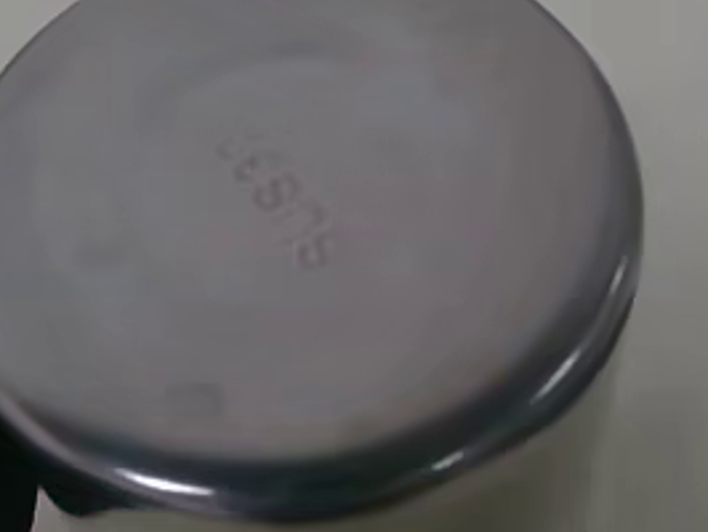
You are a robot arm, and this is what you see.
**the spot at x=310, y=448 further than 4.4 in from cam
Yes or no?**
No

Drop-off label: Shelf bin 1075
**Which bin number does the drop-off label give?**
The label gives bin number 1075.

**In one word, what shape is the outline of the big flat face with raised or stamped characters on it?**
Round

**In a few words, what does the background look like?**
A plain, pale grey surface

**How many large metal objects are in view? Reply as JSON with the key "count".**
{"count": 1}

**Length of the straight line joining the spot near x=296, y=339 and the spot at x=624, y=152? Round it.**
Roughly 1 in

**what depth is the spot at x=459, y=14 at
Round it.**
Roughly 3 in

